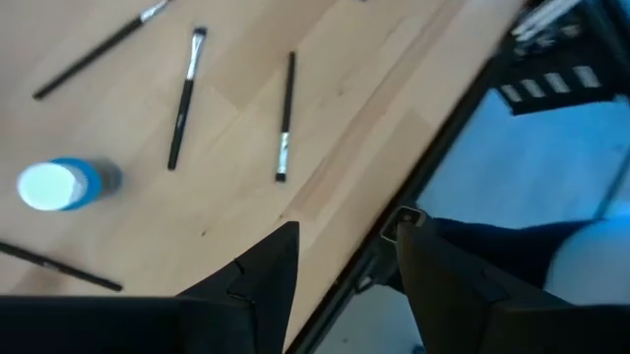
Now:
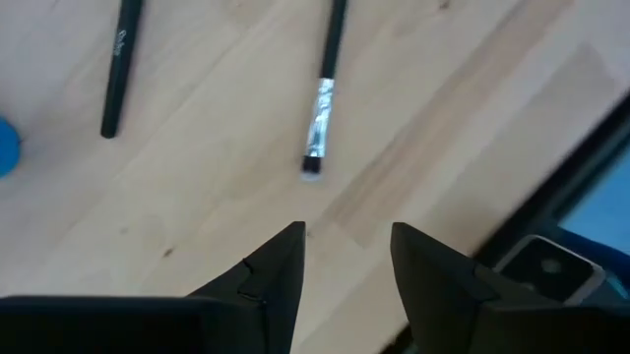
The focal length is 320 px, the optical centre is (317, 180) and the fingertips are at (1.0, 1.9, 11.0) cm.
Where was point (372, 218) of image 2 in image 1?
[316, 204]
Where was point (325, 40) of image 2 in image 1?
[282, 114]
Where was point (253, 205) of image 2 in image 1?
[250, 202]
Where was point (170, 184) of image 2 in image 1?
[205, 193]
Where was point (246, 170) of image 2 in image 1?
[246, 183]
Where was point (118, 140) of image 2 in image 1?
[176, 171]
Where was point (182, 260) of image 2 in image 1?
[213, 237]
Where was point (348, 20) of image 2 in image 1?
[293, 104]
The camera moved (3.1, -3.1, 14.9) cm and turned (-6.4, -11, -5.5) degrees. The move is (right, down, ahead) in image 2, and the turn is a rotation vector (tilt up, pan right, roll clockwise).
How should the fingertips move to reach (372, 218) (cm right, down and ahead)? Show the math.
Match in image 1: (316, 204)
Lens distortion: small
With the camera's turn undone = (316, 204) rotated by (6.4, 11, 5.5) degrees = (377, 171)
Disparity in y = 171 - 218 = -47 px
Pixels from centre = 171 - 180 = -9 px
Depth = (focal length * move down - pixels from centre * move ahead) / disparity = (320 * (-3.1) - (-9) * 14.9) / (-47) = (-992 - (-134.1)) / (-47) = -857.9 / (-47) = 18.3 cm
Right of the camera = (x - centre x) * depth / focal length = (372 - 317) * 18.3 / 320 = 3.1 cm
Down from the camera = (y - centre y) * depth / focal length = (218 - 180) * 18.3 / 320 = 2.2 cm
From the fingertips = (right, down, depth) - fingertips = (3.1, 2.2, 18.3) - (1.0, 1.9, 11.0) = (2.1, 0.3, 7.3) cm
Would the fingertips close on that exact spot? no
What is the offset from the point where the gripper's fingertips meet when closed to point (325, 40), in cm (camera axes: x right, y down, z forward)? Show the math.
Match in image 1: (282, 114)
Lens distortion: small
With the camera's turn undone = (282, 114) rotated by (6.4, 11, 5.5) degrees = (352, 76)
Disparity in y = 76 - 40 = 36 px
Pixels from centre = 76 - 180 = -104 px
Depth = (focal length * move down - pixels from centre * move ahead) / disparity = (320 * (-3.1) - (-104) * 14.9) / 36 = (-992 - (-1549.6)) / 36 = 557.6 / 36 = 15.5 cm
Right of the camera = (x - centre x) * depth / focal length = (325 - 317) * 15.5 / 320 = 0.4 cm
Down from the camera = (y - centre y) * depth / focal length = (40 - 180) * 15.5 / 320 = -6.8 cm
From the fingertips = (right, down, depth) - fingertips = (0.4, -6.8, 15.5) - (1.0, 1.9, 11.0) = (-0.6, -8.7, 4.5) cm
Would the fingertips close on that exact spot? no
